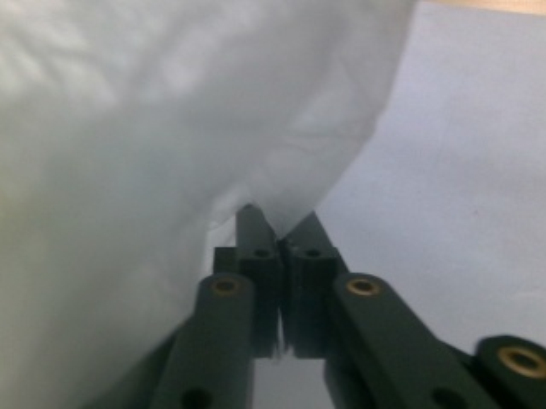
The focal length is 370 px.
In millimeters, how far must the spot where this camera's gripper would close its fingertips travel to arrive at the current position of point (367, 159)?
90

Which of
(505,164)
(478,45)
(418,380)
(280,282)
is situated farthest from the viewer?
(478,45)

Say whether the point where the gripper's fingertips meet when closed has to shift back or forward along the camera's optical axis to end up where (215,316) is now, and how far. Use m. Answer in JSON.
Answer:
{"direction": "back", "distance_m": 0.050}

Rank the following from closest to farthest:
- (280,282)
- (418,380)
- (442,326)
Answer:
(418,380), (280,282), (442,326)

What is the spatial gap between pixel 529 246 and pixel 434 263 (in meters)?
0.04

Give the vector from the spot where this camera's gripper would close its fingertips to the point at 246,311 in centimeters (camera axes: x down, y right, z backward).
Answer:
(1.2, -0.3, 4.8)

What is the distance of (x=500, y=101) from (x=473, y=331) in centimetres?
12.2

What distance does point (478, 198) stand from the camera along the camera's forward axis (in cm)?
16.8

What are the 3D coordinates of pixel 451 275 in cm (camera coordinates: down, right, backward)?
(2.7, 6.8, -15.0)

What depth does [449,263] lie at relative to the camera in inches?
6.01

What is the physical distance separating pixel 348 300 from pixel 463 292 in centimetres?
9.7

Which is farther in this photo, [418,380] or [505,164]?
[505,164]

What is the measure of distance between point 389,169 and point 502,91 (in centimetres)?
7.9

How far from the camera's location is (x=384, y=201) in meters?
0.17

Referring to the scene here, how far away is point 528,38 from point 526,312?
163 mm

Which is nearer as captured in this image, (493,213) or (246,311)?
(246,311)

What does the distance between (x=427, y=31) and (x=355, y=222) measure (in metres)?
0.14

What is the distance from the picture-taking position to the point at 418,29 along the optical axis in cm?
23.4

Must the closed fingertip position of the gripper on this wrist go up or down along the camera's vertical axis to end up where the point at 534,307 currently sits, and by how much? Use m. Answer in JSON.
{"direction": "down", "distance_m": 0.031}

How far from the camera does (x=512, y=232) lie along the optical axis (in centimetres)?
15.8

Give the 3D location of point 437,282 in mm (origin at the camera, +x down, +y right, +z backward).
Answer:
(30, 63, -149)

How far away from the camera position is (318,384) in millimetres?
131

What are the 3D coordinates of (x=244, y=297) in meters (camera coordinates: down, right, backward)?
(0.017, -0.005, -0.068)

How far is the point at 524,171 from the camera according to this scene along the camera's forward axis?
174 mm

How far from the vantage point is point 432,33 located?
0.23 metres

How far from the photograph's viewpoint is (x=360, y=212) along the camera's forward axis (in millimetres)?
168
